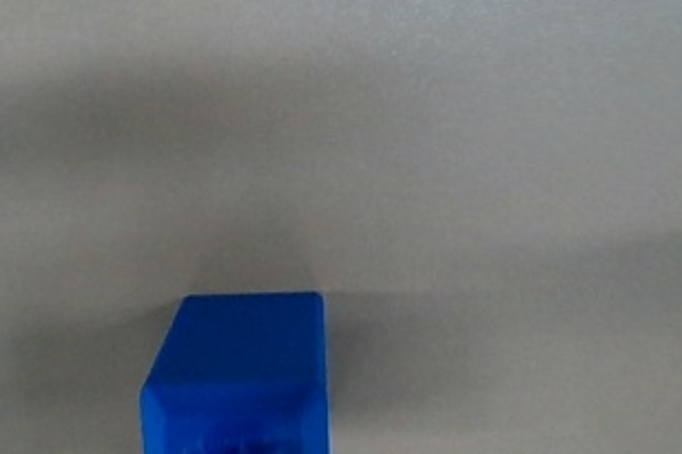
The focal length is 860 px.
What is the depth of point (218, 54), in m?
0.25
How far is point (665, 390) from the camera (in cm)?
26.8
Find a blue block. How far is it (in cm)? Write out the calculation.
Location: (238, 384)
Edges: (142, 427), (328, 422)
Size in pixels = sqrt((328 - 142)^2 + (427 - 422)^2) = 186 px
Real size ≈ 4.3 cm
Depth = focal length * real size / size in pixels = 860 * 4.3 / 186 = 19.9 cm
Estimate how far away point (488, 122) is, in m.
0.26
